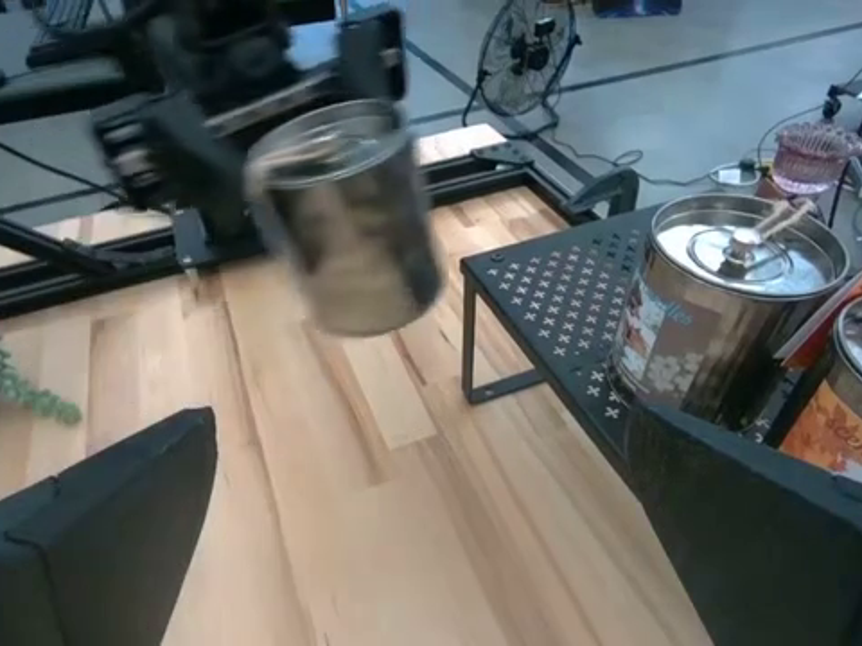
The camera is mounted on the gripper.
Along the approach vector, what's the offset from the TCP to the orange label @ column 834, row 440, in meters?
0.080
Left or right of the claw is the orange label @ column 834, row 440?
right
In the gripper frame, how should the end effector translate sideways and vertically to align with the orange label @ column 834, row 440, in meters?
right by 0.152, then down by 0.053
